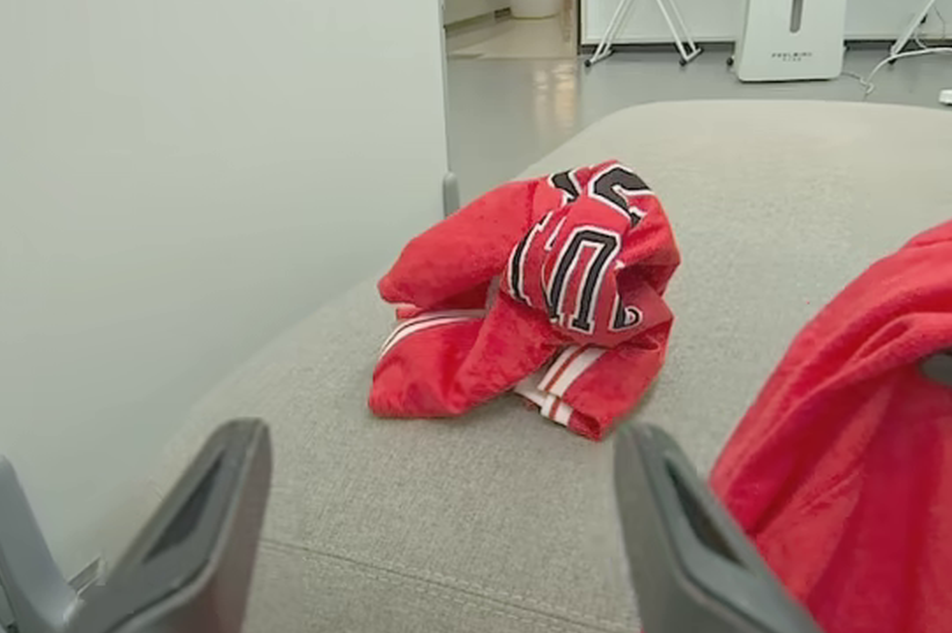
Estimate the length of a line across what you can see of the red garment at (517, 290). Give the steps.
Physical size ≈ 14.8 cm
Opposite edges: (383, 276), (665, 307)
Size in the image = √((665 − 383)² + (307 − 276)²) = 284 px
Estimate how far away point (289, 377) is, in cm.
51.2
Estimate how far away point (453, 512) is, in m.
0.40
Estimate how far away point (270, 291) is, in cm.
98.2
